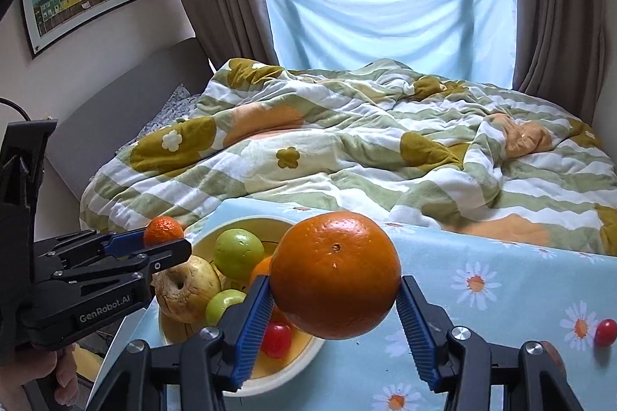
Prompt: If the image's left-right axis were kept as is, which side of the wrinkled brown apple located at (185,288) would the big orange located at (336,269) be on: right or left?
Response: right

Prompt: If y grows downward from the top of the photo, does the big orange located at (336,269) have a bigger y than the cherry tomato located at (276,343)?
Response: no

Prompt: A curtain is raised over the photo from its bottom edge. Which of the big orange located at (336,269) or the cherry tomato located at (276,343) gets covered first?
Response: the cherry tomato

Prompt: Once the picture is given a quarter turn to the left, is the wrinkled brown apple positioned higher or lower than the big orange located at (336,269)?
Response: lower

